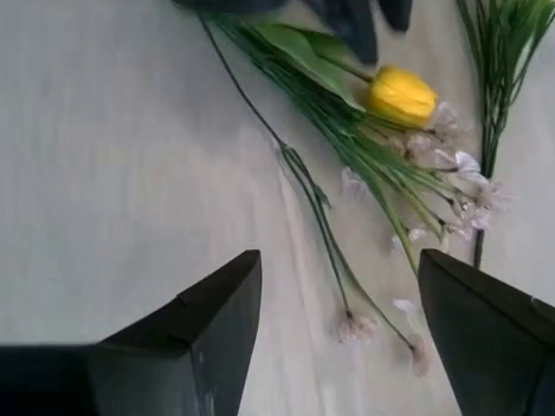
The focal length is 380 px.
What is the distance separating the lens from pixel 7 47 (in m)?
0.221

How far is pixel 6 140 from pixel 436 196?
0.250m

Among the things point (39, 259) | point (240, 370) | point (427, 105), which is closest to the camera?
point (240, 370)

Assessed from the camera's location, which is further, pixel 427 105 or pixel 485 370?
pixel 427 105

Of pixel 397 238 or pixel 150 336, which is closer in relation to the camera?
pixel 150 336

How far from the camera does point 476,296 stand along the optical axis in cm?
7.4

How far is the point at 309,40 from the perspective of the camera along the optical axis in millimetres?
255

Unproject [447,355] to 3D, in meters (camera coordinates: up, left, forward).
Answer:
(-0.034, -0.040, 0.088)

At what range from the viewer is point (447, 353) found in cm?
8.7

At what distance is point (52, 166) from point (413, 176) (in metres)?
0.210

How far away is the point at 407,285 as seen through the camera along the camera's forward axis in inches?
10.25

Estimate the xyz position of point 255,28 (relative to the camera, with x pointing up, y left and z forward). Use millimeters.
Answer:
(115, 14, 246)

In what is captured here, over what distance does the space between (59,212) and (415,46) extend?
0.265m

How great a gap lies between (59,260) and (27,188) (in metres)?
0.043

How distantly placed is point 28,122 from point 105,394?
8.89 inches

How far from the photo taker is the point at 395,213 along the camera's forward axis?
0.809 ft

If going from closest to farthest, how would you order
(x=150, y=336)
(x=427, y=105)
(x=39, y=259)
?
(x=150, y=336)
(x=39, y=259)
(x=427, y=105)

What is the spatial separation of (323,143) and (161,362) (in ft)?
0.722

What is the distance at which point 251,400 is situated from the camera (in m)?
0.232

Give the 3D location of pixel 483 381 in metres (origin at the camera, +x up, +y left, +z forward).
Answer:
(-0.034, -0.040, 0.073)

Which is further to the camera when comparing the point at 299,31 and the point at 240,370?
the point at 299,31

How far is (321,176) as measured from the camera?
25.5 cm

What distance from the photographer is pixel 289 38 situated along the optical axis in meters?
0.249
